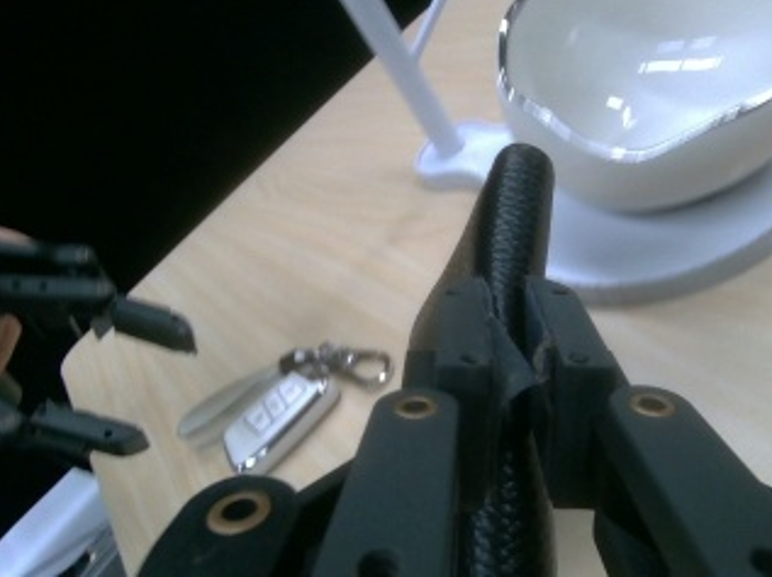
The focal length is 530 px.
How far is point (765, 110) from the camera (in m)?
0.19
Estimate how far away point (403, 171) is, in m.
0.42
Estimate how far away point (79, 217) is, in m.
0.76
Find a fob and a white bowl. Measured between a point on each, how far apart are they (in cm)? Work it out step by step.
Fob: at (283, 415), depth ≈ 27.9 cm
White bowl: at (663, 83), depth ≈ 25.1 cm
Gap in the image plane ≈ 25.1 cm
Depth gap = 27.9 − 25.1 = 2.8 cm
Distance = √(gap in the image plane² + depth gap²) = √(25.1² + 2.8²) = 25.3 cm
